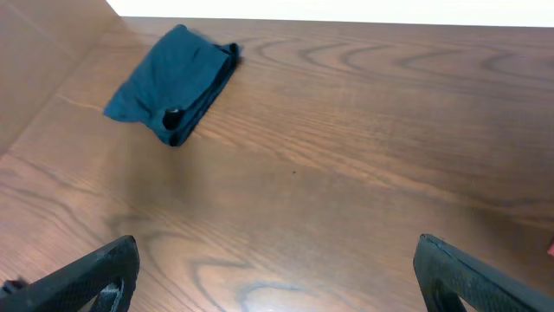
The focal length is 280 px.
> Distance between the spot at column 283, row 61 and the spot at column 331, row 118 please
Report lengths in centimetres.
Straight line: 19.0 centimetres.
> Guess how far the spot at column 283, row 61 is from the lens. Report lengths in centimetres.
About 60.5 centimetres from the camera.
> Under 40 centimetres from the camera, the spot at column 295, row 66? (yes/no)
no
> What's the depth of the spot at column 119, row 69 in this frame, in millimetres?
I'd estimate 780 millimetres.
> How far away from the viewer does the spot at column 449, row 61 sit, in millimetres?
Estimated at 485 millimetres.
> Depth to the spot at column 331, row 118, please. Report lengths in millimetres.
Depth: 503 millimetres.
